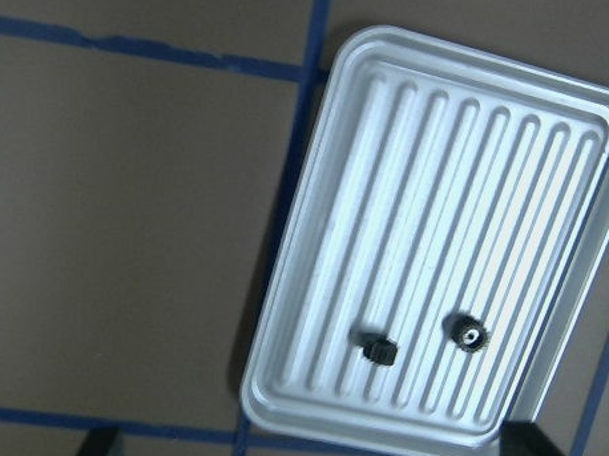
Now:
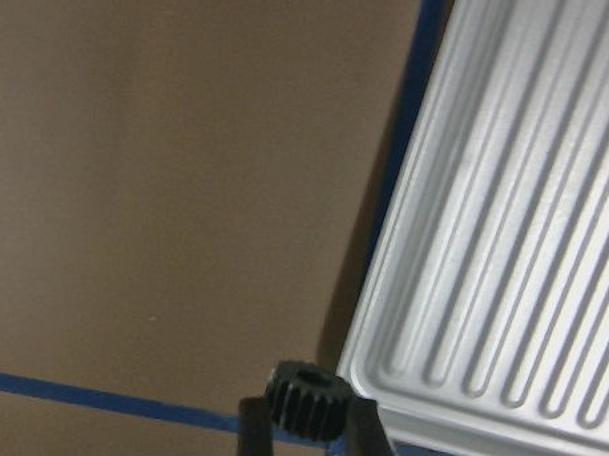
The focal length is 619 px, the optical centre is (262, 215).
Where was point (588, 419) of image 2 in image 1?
[427, 407]
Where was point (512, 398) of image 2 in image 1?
[371, 395]
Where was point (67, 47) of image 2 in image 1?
[25, 152]
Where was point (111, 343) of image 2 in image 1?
[66, 375]
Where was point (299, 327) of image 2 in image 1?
[214, 354]
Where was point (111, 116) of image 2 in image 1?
[62, 203]
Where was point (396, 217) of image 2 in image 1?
[282, 270]
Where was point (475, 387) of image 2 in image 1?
[344, 390]
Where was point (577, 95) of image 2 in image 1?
[406, 179]
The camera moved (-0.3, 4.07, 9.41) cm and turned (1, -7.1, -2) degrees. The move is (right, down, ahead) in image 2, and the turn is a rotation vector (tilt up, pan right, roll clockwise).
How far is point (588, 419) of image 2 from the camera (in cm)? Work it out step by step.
Same point in image 1: (427, 407)
Lens distortion: small
Corrected for the turn = (427, 407) rotated by (-1, 7.1, 2) degrees = (506, 435)
Disparity in x = 506 - 588 = -82 px
Pixels from centre = 506 - 262 = 244 px
Depth = (focal length * move right - pixels from centre * move ahead) / disparity = (619 * (-0.3) - 244 * 9.41) / (-82) = (-185.7 - 2296.04) / (-82) = -2481.74 / (-82) = 30.3 cm
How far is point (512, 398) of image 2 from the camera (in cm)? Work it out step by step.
Same point in image 1: (371, 395)
Lens distortion: small
Corrected for the turn = (371, 395) rotated by (-1, 7.1, 2) degrees = (446, 418)
Disparity in x = 446 - 512 = -66 px
Pixels from centre = 446 - 262 = 184 px
Depth = (focal length * move right - pixels from centre * move ahead) / disparity = (619 * (-0.3) - 184 * 9.41) / (-66) = (-185.7 - 1731.44) / (-66) = -1917.14 / (-66) = 29.0 cm
